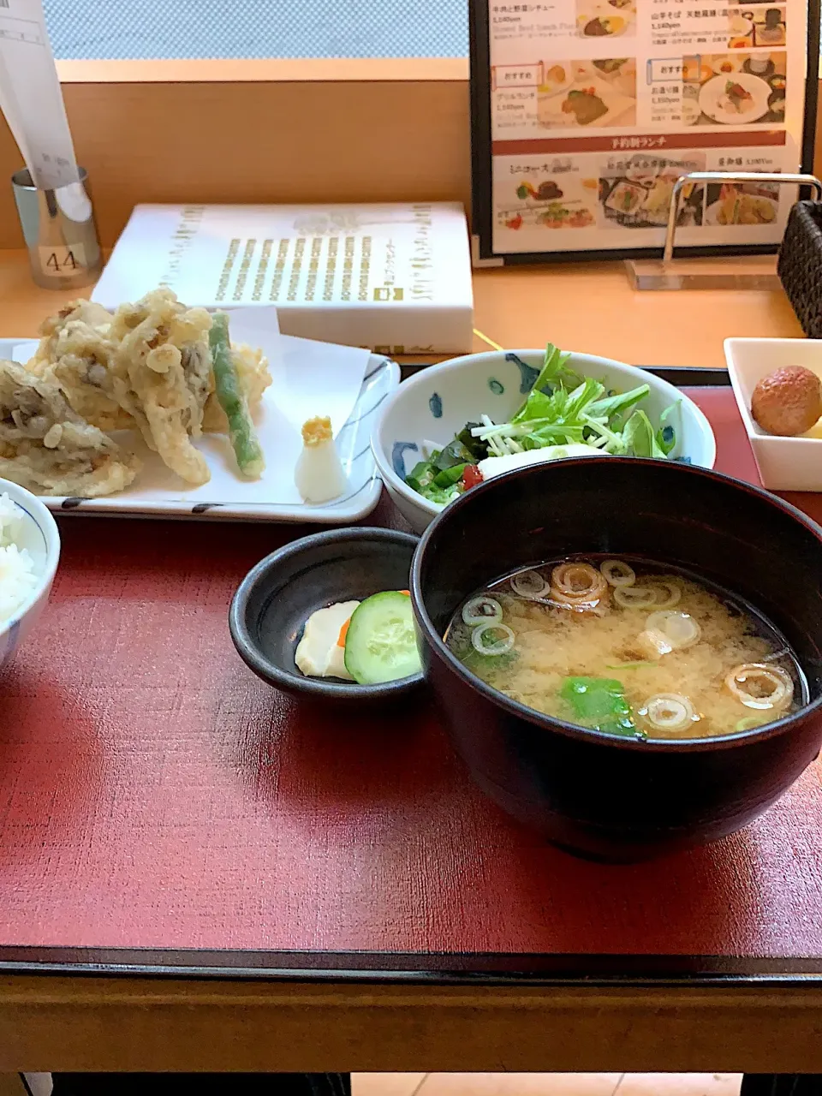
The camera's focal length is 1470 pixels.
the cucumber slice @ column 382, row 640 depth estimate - 0.488 meters
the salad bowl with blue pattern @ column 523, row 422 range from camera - 0.589 meters
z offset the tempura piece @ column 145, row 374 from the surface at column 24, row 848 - 0.126 meters
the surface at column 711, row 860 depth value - 0.449 meters
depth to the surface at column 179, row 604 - 0.532 meters
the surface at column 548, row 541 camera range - 0.481 meters
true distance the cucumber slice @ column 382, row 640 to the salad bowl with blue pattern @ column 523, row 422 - 0.141 meters
